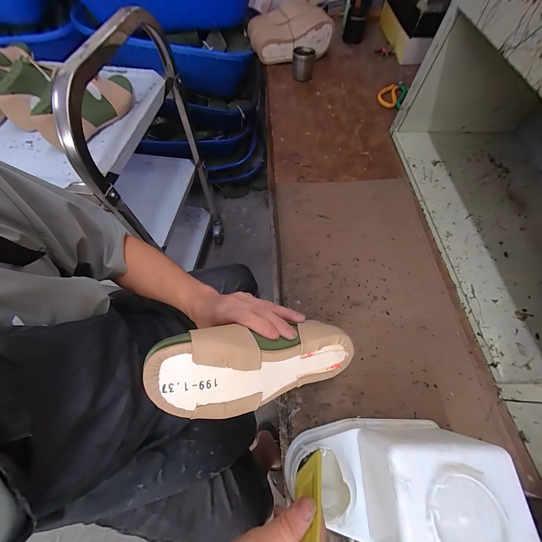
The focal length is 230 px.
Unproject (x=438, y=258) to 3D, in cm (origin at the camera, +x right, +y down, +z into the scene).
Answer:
(30.9, -2.3, 42.1)

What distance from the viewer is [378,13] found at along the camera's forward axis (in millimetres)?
765

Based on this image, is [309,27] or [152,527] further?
[309,27]

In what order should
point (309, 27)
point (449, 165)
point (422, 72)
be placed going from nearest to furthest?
1. point (422, 72)
2. point (449, 165)
3. point (309, 27)

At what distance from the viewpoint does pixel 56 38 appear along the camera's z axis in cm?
71.7

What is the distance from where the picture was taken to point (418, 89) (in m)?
0.469

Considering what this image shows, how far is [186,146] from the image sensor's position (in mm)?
967

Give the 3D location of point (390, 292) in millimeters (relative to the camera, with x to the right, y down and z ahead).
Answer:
(206, 36, 394)

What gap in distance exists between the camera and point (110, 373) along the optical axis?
12.01 inches

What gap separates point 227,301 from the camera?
10.97 inches

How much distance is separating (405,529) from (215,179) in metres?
1.353

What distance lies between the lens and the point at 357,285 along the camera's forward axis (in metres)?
0.400

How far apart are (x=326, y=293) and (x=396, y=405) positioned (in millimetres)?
184

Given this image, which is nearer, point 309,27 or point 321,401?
point 321,401

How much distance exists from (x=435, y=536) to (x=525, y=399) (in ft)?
0.779

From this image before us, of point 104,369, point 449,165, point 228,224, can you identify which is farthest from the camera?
point 228,224

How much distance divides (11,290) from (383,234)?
511 mm

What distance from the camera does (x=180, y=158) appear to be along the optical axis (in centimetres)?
89.2

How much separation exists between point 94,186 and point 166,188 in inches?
17.44

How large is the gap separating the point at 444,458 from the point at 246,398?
188 millimetres

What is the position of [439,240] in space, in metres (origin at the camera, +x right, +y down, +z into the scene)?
(0.318, -0.057, 0.430)

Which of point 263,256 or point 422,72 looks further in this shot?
point 263,256

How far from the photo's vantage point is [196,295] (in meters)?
0.332
